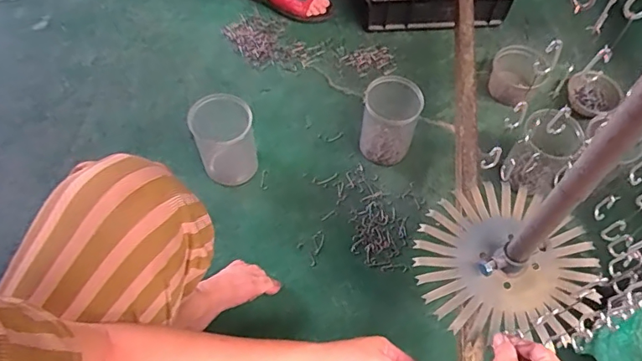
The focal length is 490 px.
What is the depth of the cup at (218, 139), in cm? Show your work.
Opposite edges: (222, 93), (222, 185)
Physical span ≈ 16.3 cm
Apparent span = 185 - 93 = 92 px
Distance from the camera = focal length * physical span / apparent span = 490 * 16.3 / 92 = 86.8 cm
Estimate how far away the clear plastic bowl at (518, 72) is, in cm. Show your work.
Opposite edges: (489, 75), (547, 75)
Physical span ≈ 12.3 cm
Apparent span = 547 - 489 = 58 px
Distance from the camera = focal length * physical span / apparent span = 490 * 12.3 / 58 = 103.9 cm
